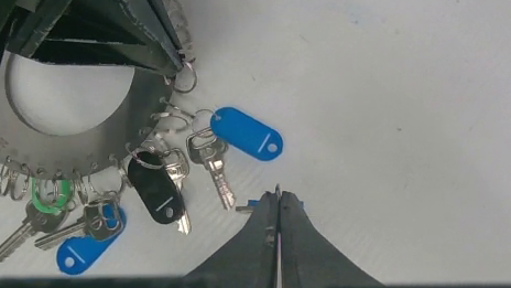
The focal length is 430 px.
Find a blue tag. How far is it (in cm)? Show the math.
Pixel: (249, 135)
Edge pixels: (212, 114), (281, 153)
Size in the image = √((281 - 212)² + (153 - 114)²) = 79 px
Actual size ≈ 4.9 cm
Depth = focal length × actual size / size in the image = 430 × 4.9 / 79 = 26.7 cm
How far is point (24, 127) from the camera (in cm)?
26.7
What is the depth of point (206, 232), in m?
0.258
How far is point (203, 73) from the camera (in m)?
0.277
